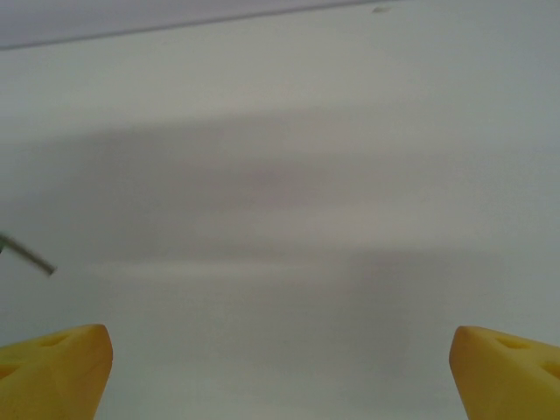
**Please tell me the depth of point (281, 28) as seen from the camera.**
Approximately 400 mm.

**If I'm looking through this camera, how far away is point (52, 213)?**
Approximately 295 mm.

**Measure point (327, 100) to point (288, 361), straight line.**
Approximately 226 mm.

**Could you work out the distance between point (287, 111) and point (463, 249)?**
Approximately 189 mm.

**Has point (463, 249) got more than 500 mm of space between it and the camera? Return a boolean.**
False

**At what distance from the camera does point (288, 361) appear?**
Approximately 197 mm.

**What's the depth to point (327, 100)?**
Approximately 315 mm.

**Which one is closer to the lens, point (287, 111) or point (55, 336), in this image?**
Point (55, 336).

